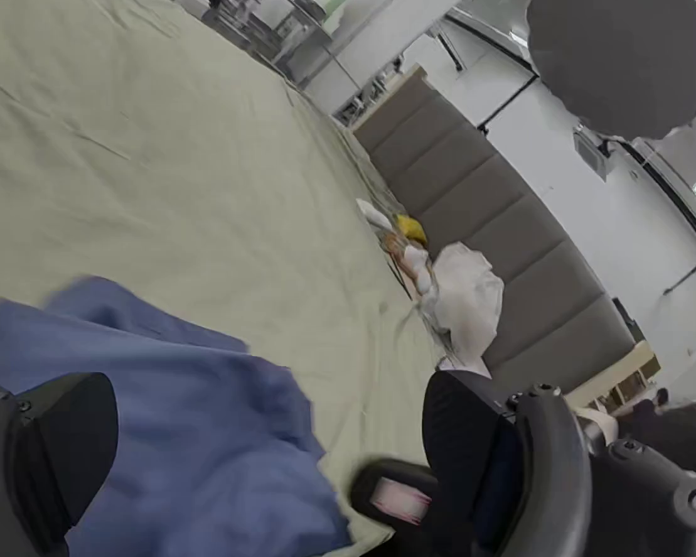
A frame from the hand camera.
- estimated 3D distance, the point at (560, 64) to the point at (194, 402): 1.599 meters
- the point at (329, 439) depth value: 0.316 meters
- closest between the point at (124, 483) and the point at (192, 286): the point at (124, 483)
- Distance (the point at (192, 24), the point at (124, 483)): 0.969 meters
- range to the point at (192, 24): 0.683 meters
